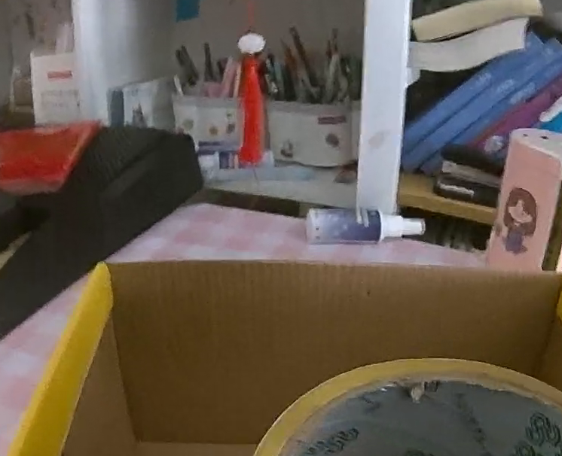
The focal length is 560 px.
The photo places the surface at (343, 105) at a depth of 742 mm.
Along the camera's viewing axis, the surface at (525, 97) is 573 mm out.
Looking through the camera, the surface at (59, 379) is about 190 mm away.
From the viewpoint, the surface at (421, 119) is farther than the surface at (120, 376) by approximately 343 mm.
From the viewpoint of this photo, the surface at (529, 86) is 566 mm away.
Relative to the camera, the surface at (27, 82) sits at a depth of 933 mm.
Taking depth into account, the surface at (421, 119) and the surface at (525, 97) are 122 mm apart.
As the crow flies, the surface at (27, 82) to the surface at (59, 379) is 896 mm.
